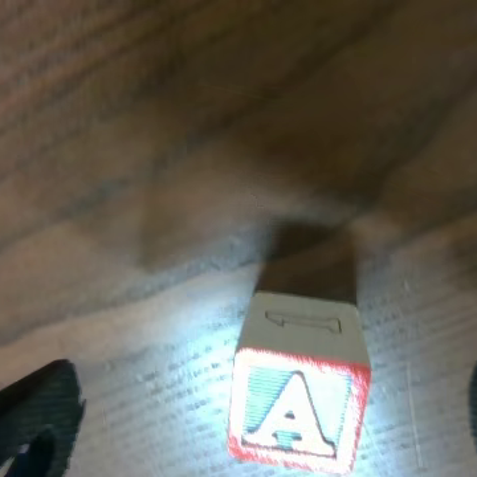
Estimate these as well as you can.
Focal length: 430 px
Q1. How far away is the cube from the hand's fingertips? In cm, please. Round it.
A1. 1 centimetre away.

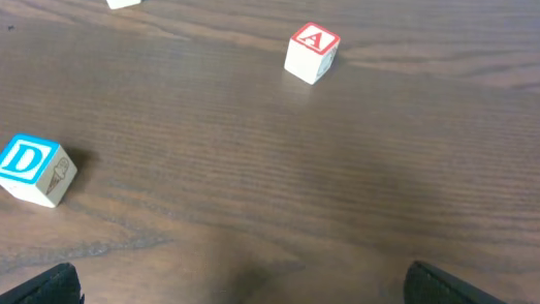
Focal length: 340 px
Q2. How far away is the cube at (34, 170) from the hand's fingertips? In cm, please. Round it.
A2. 15 centimetres away.

